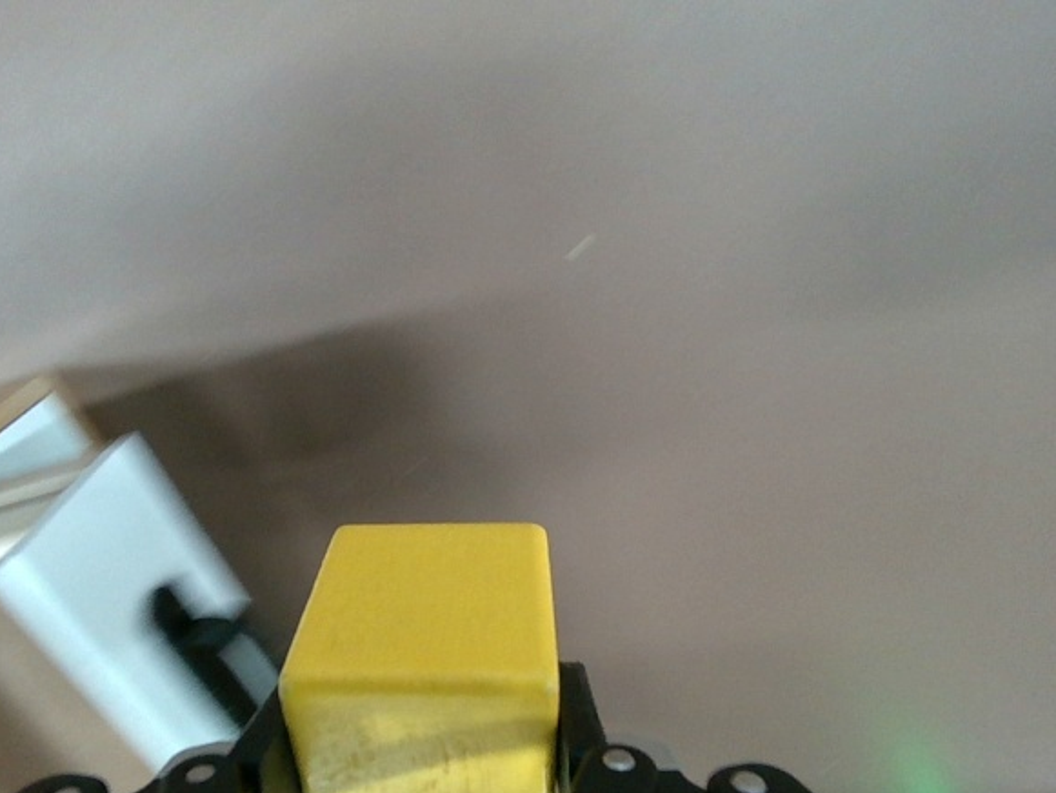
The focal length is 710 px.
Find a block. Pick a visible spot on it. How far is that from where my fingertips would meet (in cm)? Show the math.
Where the fingertips would meet: pixel (432, 695), depth ~ 16.4 cm
Block: pixel (420, 677), depth ~ 12.6 cm
Ahead = object depth - fingertip depth = 12.6 - 16.4 = -3.8 cm
Right of the fingertips ~ 0.0 cm
Down from the fingertips ~ -1.7 cm
Straight-line distance = sqrt(ahead**2 + right**2 + down**2) = sqrt((-3.8)**2 + 0.0**2 + (-1.7)**2) = 4.2 cm
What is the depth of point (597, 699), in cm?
53.3
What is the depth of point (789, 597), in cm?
45.8
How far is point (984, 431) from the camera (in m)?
0.379
